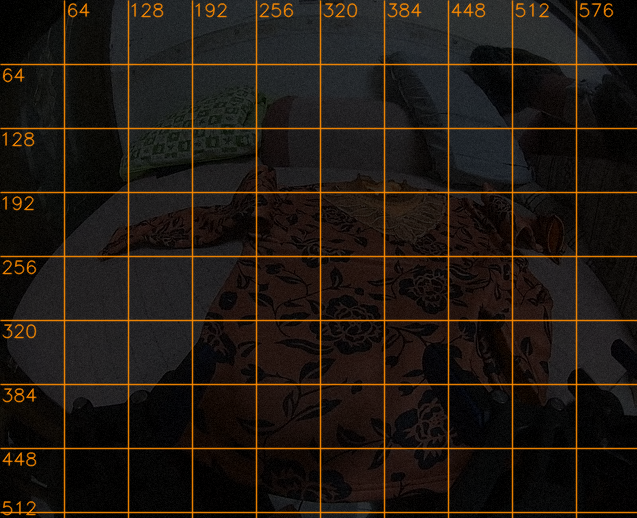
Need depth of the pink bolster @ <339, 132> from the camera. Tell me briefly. It's about 0.670 m away.
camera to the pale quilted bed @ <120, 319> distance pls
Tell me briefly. The camera is 0.245 m from the pale quilted bed @ <120, 319>.
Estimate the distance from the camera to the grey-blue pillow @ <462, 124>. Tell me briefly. Depth: 0.525 m.
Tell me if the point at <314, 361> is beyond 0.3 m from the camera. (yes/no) No.
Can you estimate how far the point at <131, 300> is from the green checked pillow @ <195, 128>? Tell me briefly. My estimate is 0.605 m.
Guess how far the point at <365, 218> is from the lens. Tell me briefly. 0.429 m, roughly.
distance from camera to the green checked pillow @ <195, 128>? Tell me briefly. The camera is 0.603 m from the green checked pillow @ <195, 128>.
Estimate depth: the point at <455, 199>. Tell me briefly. Estimated at 0.514 m.
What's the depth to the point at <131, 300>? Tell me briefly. Roughly 0.271 m.
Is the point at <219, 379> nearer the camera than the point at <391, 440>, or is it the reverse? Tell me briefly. Pretty sure it's the point at <391, 440>.
